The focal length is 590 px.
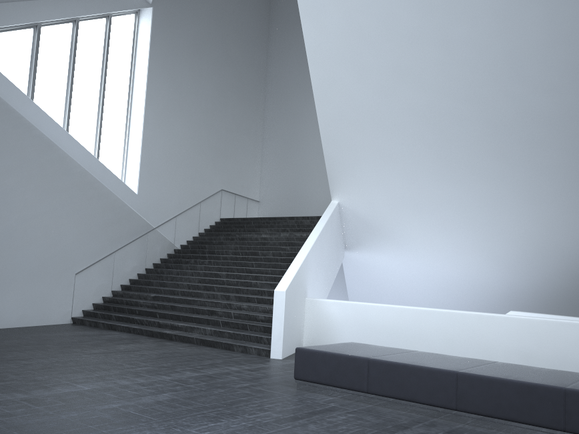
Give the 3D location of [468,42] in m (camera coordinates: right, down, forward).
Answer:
(3.17, -3.09, 10.50)

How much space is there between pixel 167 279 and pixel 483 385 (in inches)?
463

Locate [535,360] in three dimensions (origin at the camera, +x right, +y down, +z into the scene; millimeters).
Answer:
(4067, 2367, 9856)

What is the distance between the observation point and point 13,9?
13.3 meters

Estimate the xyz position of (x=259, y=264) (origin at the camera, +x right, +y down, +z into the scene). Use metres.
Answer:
(-0.82, 1.30, 16.21)

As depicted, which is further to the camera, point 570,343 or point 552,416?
point 570,343

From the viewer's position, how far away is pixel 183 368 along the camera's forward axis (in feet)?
30.5

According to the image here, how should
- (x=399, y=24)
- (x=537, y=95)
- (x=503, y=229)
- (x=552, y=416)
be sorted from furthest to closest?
1. (x=503, y=229)
2. (x=399, y=24)
3. (x=537, y=95)
4. (x=552, y=416)

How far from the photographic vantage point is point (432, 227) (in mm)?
15014

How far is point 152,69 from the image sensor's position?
1824 cm

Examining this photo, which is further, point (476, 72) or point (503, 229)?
point (503, 229)

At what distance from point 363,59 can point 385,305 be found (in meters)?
5.06

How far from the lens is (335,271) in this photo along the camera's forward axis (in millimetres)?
16601

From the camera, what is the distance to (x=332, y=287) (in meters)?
22.8

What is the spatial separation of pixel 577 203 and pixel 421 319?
3862 mm

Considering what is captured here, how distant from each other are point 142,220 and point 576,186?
11.9 m

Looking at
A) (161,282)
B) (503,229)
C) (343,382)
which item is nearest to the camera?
(343,382)

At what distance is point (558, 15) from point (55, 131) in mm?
11341

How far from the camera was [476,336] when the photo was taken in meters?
10.5

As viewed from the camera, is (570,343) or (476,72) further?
(476,72)

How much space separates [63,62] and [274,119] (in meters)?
11.4

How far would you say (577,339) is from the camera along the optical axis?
951cm

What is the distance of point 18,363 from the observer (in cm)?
887
